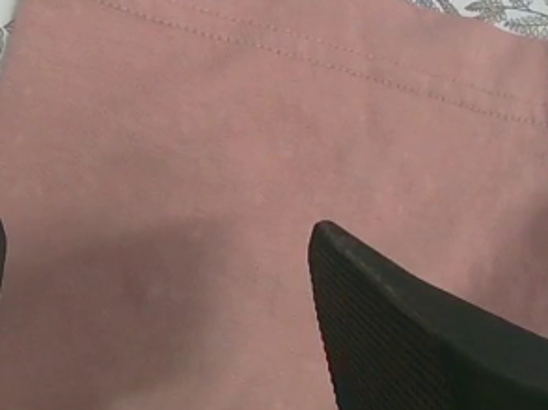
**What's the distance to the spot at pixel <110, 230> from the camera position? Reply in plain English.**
Roughly 174 millimetres from the viewpoint.

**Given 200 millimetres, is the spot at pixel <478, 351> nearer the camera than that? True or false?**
True

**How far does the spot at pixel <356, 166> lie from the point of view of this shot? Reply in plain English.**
I'd estimate 200 millimetres.

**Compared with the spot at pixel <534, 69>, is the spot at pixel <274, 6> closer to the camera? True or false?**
True

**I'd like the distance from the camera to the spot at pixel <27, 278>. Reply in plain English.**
I'd estimate 165 millimetres.

